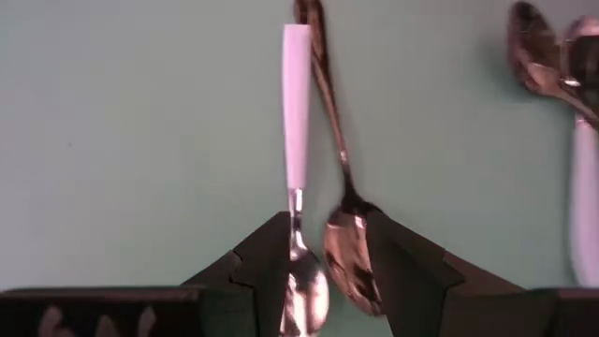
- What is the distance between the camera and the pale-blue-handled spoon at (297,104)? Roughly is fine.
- I'd estimate 15 cm.
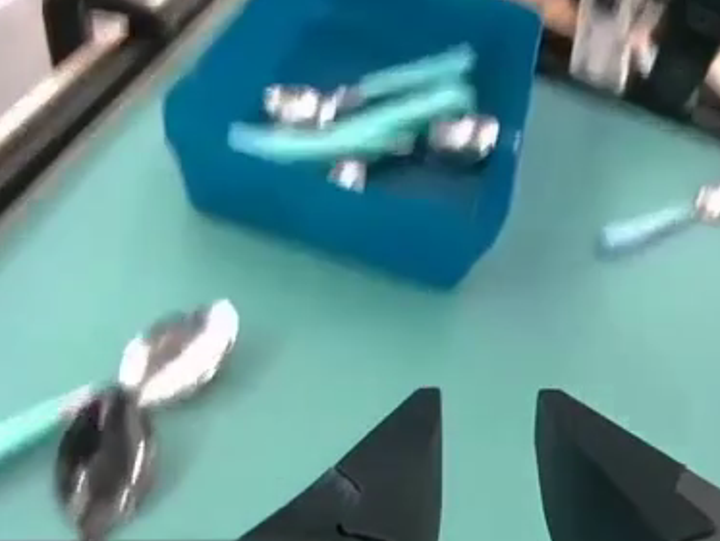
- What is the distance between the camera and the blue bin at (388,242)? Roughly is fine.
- I'd estimate 34 cm.
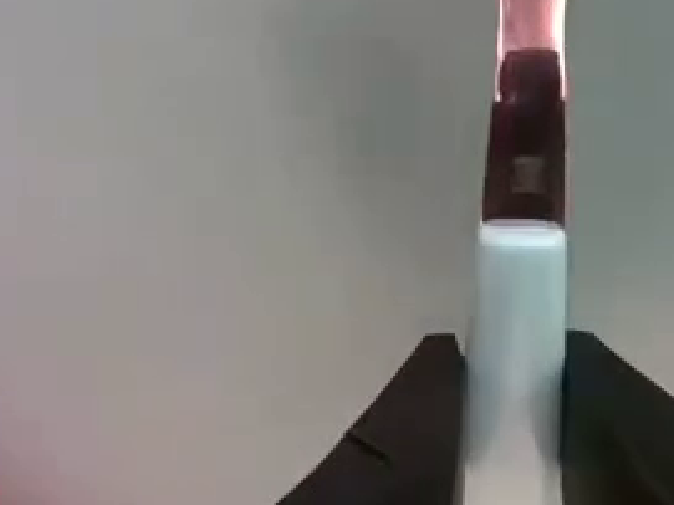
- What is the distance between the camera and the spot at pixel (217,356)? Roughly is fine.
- I'd estimate 14 cm.
